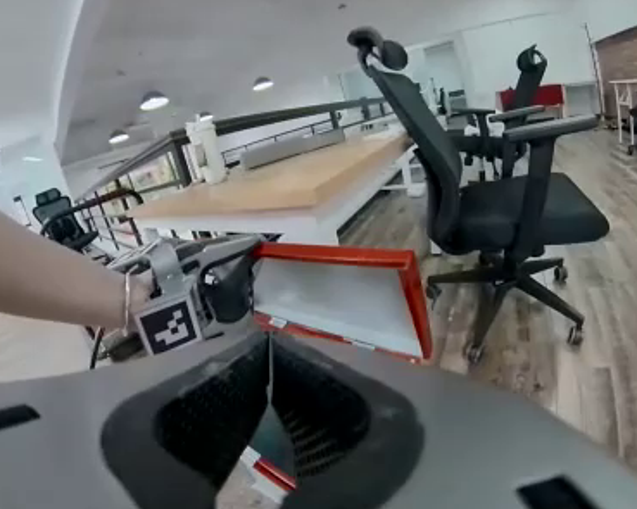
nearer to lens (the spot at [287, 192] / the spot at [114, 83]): The spot at [287, 192].
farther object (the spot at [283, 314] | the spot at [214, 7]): The spot at [214, 7].
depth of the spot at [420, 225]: 6.2ft.
